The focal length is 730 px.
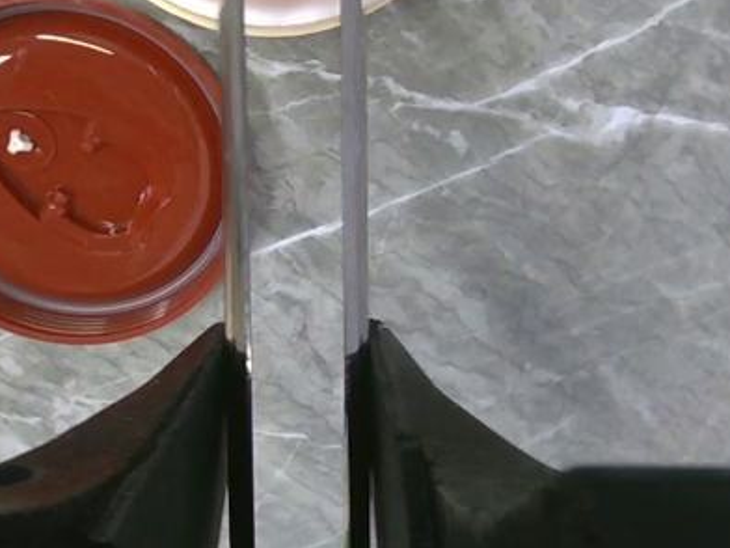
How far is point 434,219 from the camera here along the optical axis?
26.4 cm

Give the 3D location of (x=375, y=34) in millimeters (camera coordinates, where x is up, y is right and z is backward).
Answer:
(77, 3, -233)

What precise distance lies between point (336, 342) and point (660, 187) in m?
0.131

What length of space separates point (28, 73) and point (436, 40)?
0.129 metres

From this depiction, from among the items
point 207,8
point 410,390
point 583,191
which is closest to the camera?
point 410,390

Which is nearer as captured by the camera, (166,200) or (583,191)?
(166,200)

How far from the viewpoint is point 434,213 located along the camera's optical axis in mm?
263

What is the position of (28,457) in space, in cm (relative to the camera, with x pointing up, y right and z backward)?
(-2.1, -3.9, -8.2)

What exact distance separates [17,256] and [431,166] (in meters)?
0.146

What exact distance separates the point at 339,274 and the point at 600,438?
0.450 ft

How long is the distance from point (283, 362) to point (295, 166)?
7.9 cm

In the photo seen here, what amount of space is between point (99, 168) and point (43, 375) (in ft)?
0.301

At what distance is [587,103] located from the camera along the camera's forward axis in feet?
0.824

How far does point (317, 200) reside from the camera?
0.257 meters

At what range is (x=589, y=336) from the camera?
0.293 meters

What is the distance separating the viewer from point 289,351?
0.283 m

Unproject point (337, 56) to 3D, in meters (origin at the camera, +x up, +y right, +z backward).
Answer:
(0.070, -0.009, -0.235)

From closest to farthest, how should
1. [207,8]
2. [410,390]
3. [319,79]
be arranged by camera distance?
[410,390] < [207,8] < [319,79]

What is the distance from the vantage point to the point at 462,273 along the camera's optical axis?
0.275 meters

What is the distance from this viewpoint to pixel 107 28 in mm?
216

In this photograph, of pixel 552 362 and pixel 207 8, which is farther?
pixel 552 362

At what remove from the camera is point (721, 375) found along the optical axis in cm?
30.8
